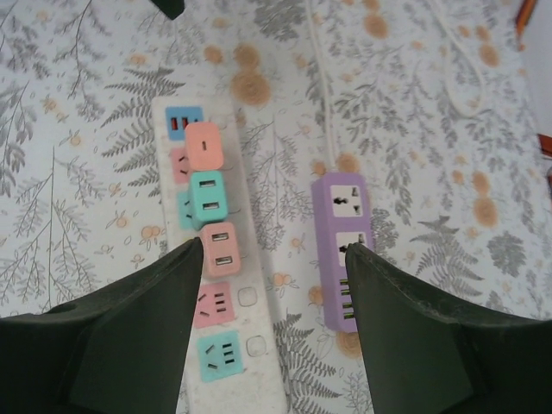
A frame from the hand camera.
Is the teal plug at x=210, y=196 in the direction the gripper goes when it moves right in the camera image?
no

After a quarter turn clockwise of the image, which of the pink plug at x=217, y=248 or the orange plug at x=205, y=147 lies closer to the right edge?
the orange plug

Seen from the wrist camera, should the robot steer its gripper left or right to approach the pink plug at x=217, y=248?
left

